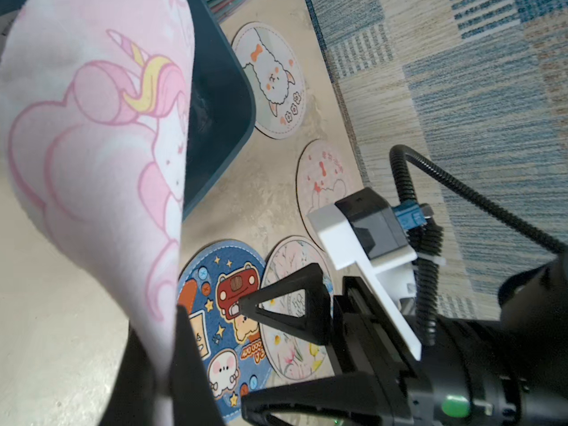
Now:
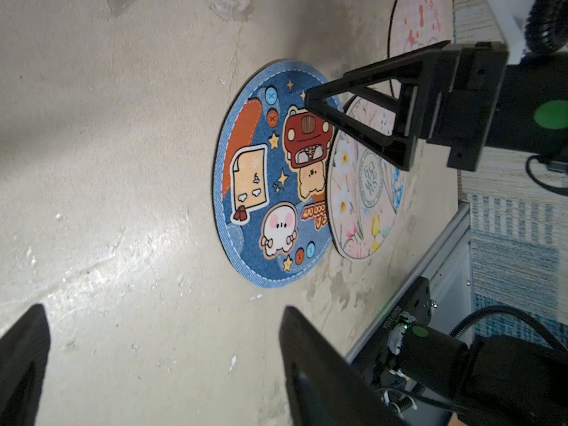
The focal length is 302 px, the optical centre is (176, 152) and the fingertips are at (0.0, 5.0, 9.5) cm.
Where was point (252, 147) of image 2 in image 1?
[192, 314]
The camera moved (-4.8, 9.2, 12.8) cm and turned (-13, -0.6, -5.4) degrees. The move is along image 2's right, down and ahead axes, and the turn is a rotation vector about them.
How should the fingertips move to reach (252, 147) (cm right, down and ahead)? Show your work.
Same point in image 1: (192, 314)
Lens distortion: small, but non-square pixels can throw off triangulation
Depth by eye ~ 22.9 cm
Right of the camera = (x - centre x) * depth / focal length = (252 - 176) * 22.9 / 302 = 5.8 cm
Down from the camera = (y - centre y) * depth / focal length = (147 - 152) * 22.9 / 302 = -0.4 cm
Offset = (right, down, depth) - fingertips = (5.8, -0.4, 22.9) - (0.0, 5.0, 9.5) = (5.8, -5.4, 13.4) cm
Between the fingers? no
